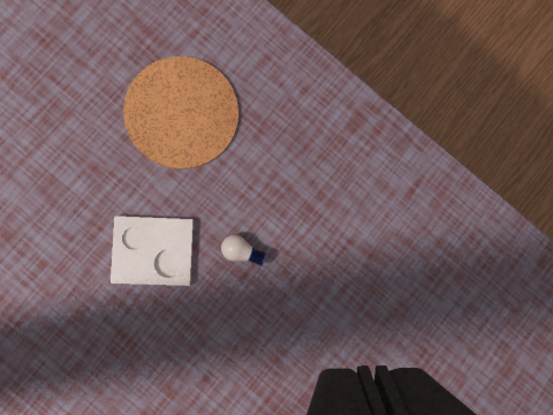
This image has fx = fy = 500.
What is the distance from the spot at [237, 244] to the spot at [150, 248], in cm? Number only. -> 6.8
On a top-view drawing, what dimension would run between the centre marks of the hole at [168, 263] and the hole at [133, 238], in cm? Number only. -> 3.3
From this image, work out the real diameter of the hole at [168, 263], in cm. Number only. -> 2.2
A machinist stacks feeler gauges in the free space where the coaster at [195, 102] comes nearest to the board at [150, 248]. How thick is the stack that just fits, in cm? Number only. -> 4.1
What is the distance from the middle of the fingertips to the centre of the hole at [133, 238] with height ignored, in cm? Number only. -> 8.2
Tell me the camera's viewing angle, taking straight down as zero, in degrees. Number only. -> 11
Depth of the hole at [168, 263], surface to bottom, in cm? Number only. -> 0.5
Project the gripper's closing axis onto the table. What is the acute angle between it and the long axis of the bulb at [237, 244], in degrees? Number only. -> 22
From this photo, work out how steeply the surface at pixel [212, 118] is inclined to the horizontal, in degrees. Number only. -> 0
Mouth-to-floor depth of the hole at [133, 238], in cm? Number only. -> 0.3
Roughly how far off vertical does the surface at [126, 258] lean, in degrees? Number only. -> 90
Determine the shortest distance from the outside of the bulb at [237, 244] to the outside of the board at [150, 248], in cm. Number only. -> 2.3
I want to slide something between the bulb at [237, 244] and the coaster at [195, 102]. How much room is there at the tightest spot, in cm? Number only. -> 6.2
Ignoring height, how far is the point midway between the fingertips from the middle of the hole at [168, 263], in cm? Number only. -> 4.9
